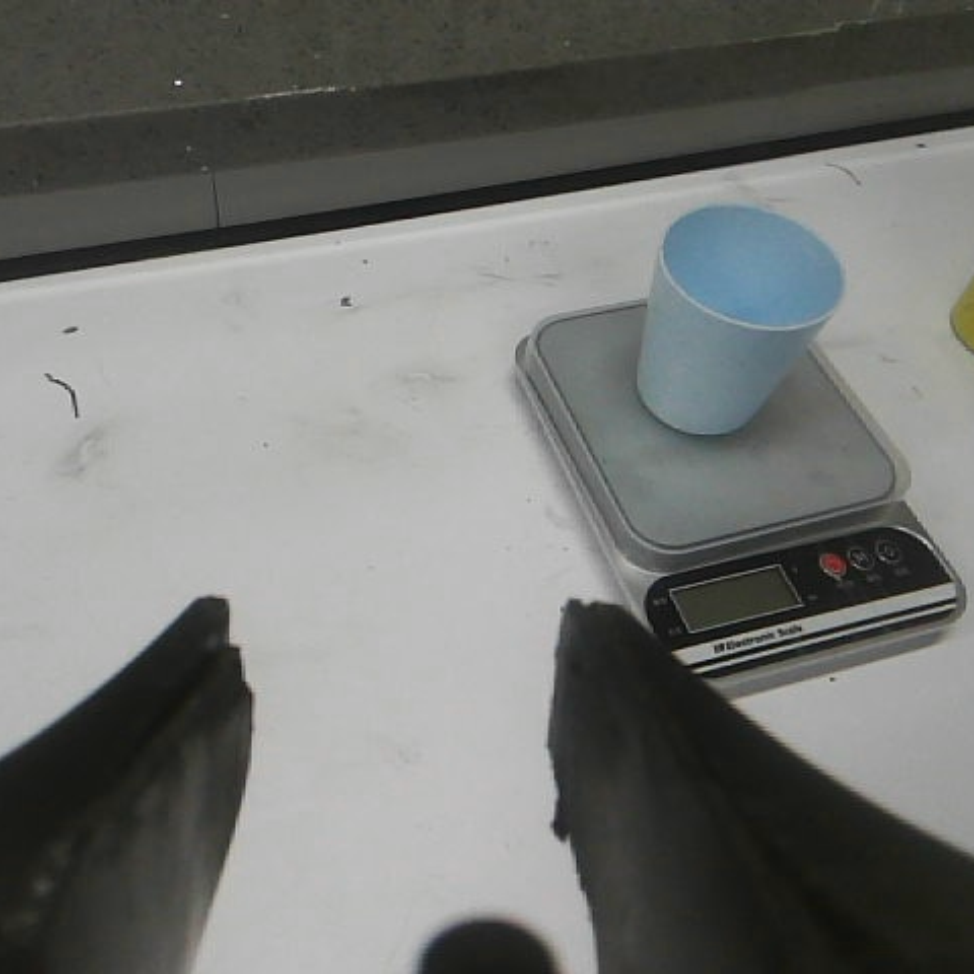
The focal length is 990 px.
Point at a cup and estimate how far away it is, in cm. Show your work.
Location: (747, 283)
Edges: (648, 407), (789, 219)
Span in the image = √((789 − 648)² + (407 − 219)²) = 235 px
True span ≈ 9.9 cm
Distance from the camera = focal length × true span / span in the image = 990 × 9.9 / 235 = 41.7 cm
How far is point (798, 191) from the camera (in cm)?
63.9
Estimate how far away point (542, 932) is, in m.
0.357
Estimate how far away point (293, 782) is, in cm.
38.4
